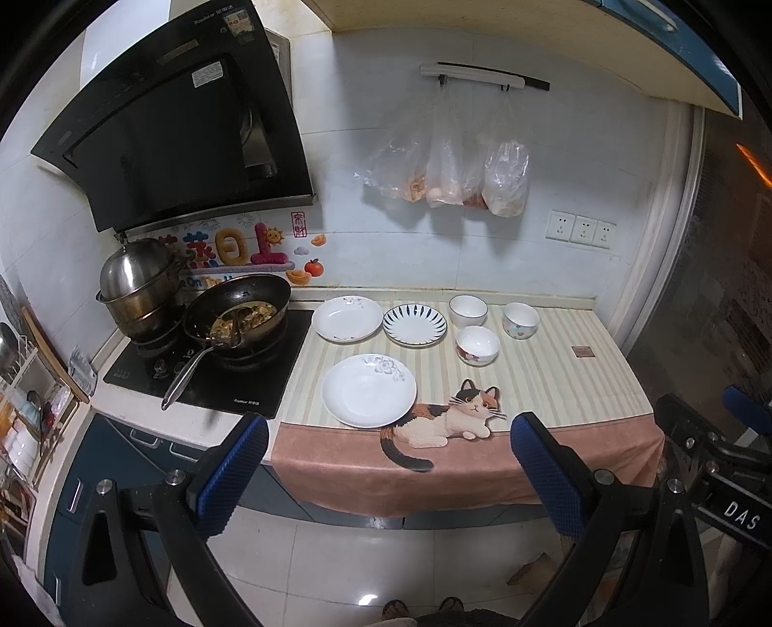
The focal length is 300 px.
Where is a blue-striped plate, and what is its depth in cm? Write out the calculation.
Position in the image: (414, 325)
Edges: (383, 326), (446, 326)
Size in the image = 446 - 383 = 63 px
Real size ≈ 17.8 cm
Depth = focal length * real size / size in the image = 300 * 17.8 / 63 = 84.8 cm
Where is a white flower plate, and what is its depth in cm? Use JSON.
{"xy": [368, 390], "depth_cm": 65.5}
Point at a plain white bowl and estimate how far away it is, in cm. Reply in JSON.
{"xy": [467, 311], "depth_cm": 83.4}
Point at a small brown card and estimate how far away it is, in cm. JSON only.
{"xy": [583, 351], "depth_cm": 73.7}
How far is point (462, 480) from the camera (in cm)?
51.1
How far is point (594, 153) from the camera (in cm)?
56.8
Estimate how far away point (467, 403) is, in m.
0.621
